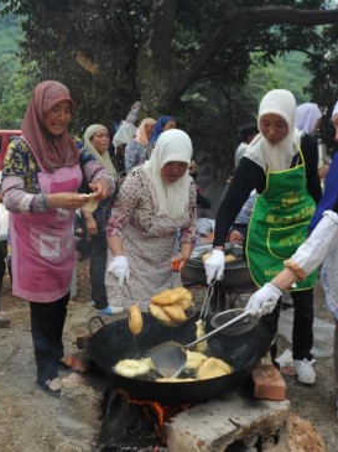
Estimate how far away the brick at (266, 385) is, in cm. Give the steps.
Edges: (269, 364), (269, 400)
Physical size ≈ 18.5 cm
Size in the image = 400 - 364 = 36 px
Focal length ≈ 470 px
Distance = focal length · physical size / size in the image = 470 · 18.5 / 36 = 241.5 cm
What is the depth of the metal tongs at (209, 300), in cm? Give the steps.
Edges: (213, 279), (202, 322)
Physical size ≈ 27.3 cm
Size in the image = √((213 - 202)² + (322 - 279)²) = 44 px
Distance = focal length · physical size / size in the image = 470 · 27.3 / 44 = 291.6 cm
